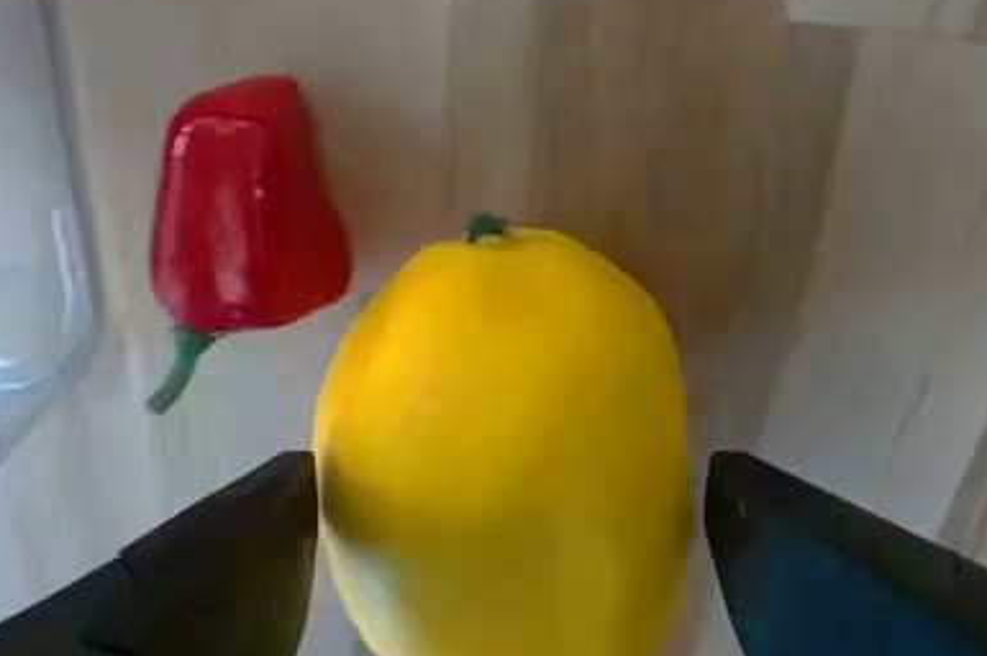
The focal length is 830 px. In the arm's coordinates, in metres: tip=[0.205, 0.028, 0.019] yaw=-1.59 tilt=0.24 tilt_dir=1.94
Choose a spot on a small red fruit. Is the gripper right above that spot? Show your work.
Small red fruit: pixel (244, 208)
Where the gripper would land: (523, 495)
Gap right in the image ~ -0.040 m
Gap up in the image ~ 0.034 m
Image right, in the arm's axes = (cos(yaw), sin(yaw)) = (cos(-1.59), sin(-1.59)) = (-0.019, -1.000)
Image up, in the arm's axes = (-sin(yaw), cos(yaw)) = (1.000, -0.019)
Move = gap right * image right + gap up * image up = -0.040 * (-0.019, -1.000) + 0.034 * (1.000, -0.019) = (0.035, 0.039) m
New position = tip + move = (0.205, 0.028) + (0.035, 0.039) = (0.240, 0.067) m
Distance to move = sqrt(0.035**2 + 0.039**2) = 0.052 m
Lined up (within 0.02 m)? 0.052 >= 0.02, so no
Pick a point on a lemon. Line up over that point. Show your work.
Lemon: pixel (503, 472)
Where the gripper would land: (523, 495)
Gap right in the image ~ 0.000 m
Gap up in the image ~ 0.012 m
Image right, in the arm's axes = (cos(yaw), sin(yaw)) = (cos(-1.59), sin(-1.59)) = (-0.019, -1.000)
Image up, in the arm's axes = (-sin(yaw), cos(yaw)) = (1.000, -0.019)
Move = gap right * image right + gap up * image up = 0.000 * (-0.019, -1.000) + 0.012 * (1.000, -0.019) = (0.012, 0.000) m
New position = tip + move = (0.205, 0.028) + (0.012, 0.000) = (0.217, 0.028) m
Distance to move = sqrt(0.012**2 + 0.000**2) = 0.012 m
Lined up before the move (within 0.02 m)? 0.012 < 0.02, so yes
